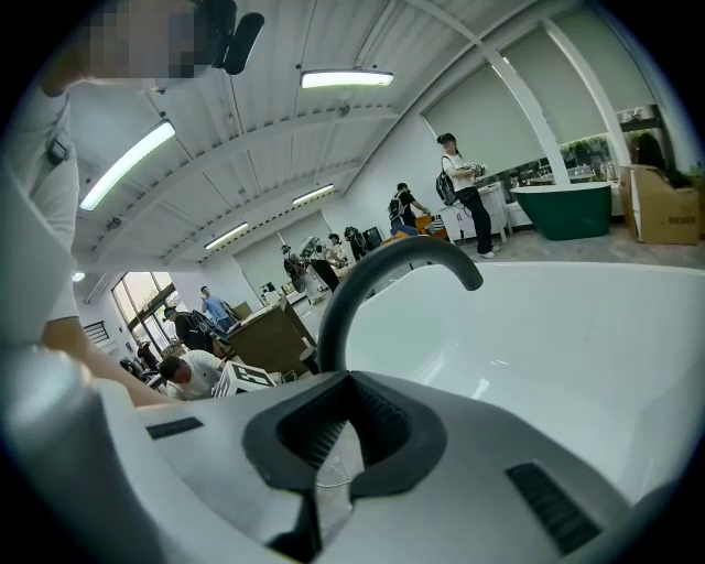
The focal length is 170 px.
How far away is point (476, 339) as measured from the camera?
691 mm

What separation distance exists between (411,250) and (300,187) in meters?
4.036

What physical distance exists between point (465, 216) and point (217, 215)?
14.788ft

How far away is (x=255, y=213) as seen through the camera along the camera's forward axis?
3370 mm

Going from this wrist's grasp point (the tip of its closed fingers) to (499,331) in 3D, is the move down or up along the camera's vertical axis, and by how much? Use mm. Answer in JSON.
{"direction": "down", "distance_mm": 132}

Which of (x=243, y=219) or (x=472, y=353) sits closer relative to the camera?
(x=472, y=353)

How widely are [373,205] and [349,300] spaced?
498.1 cm

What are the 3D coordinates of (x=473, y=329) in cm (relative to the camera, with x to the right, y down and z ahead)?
(58.3, 20.5, 70.0)

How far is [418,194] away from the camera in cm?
315.6

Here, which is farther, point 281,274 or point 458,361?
point 281,274

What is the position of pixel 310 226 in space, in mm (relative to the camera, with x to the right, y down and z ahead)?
(-1224, -1729, 4439)

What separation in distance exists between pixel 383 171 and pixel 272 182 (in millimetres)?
2531

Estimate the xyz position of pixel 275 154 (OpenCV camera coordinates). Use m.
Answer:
(-1.255, -2.154, 2.126)

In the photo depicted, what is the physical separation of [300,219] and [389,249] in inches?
191.83

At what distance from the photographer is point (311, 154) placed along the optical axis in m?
2.634

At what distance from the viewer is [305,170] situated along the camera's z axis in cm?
307.3

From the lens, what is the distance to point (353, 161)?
141.46 inches

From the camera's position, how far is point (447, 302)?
32.04 inches

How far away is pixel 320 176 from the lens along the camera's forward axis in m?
3.396

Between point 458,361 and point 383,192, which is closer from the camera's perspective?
point 458,361

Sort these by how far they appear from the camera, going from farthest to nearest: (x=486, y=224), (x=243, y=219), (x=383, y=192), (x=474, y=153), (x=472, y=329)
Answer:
(x=383, y=192)
(x=243, y=219)
(x=474, y=153)
(x=486, y=224)
(x=472, y=329)

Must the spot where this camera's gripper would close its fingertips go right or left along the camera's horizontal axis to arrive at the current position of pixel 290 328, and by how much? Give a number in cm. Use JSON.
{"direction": "left", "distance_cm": 44.4}

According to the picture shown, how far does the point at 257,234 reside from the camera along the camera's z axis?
13.275 ft

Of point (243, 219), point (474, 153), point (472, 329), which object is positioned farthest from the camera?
point (243, 219)

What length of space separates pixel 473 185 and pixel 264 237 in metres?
4.614

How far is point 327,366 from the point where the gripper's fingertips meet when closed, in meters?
0.018

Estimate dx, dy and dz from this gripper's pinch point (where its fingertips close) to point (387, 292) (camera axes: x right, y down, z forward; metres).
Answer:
(0.182, -0.029, 0.753)
